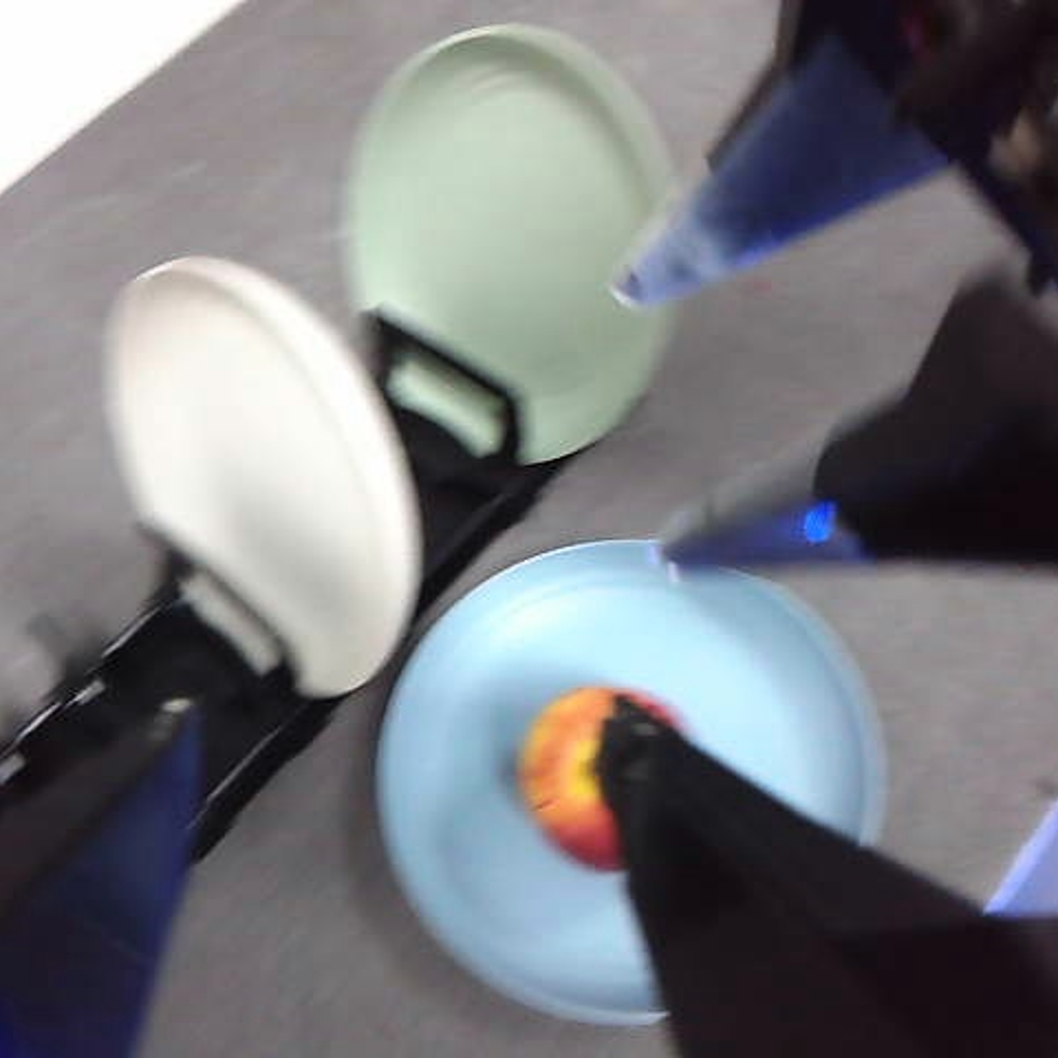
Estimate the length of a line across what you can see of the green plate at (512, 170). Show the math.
Real size ≈ 18.8 cm
Edges: (383, 91), (659, 352)
Apparent size = sqrt((659 - 383)^2 + (352 - 91)^2) = 380 px
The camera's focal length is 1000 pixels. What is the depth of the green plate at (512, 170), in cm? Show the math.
Depth = focal length * real size / apparent size = 1000 * 18.8 / 380 = 49.5 cm
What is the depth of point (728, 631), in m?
0.451
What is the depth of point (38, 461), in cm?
62.9
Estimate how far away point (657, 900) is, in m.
0.110
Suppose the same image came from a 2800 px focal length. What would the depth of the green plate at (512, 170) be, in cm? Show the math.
Depth = focal length * real size / apparent size = 2800 * 18.8 / 380 = 138.5 cm
